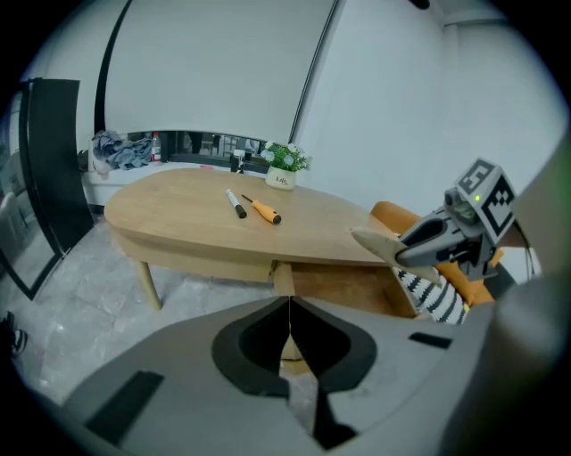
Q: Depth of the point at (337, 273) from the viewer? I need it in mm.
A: Approx. 357 mm
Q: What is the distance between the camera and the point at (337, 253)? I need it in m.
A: Approx. 0.264 m
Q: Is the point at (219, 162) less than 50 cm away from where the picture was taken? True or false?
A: False
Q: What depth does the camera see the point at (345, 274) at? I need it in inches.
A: Approx. 14.3 in
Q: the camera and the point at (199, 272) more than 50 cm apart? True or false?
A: False
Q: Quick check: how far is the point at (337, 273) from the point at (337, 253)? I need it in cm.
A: Approx. 12.8 cm
